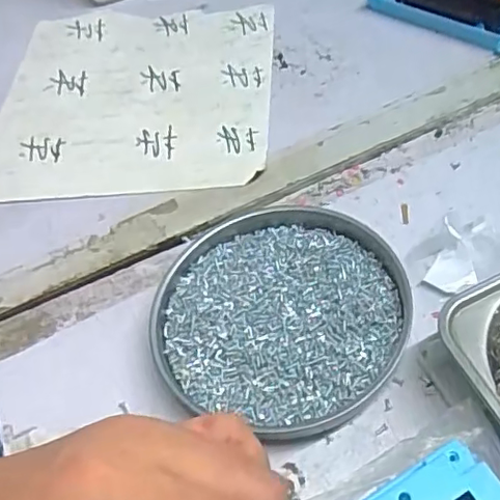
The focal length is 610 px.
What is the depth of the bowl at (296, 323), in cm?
33.8
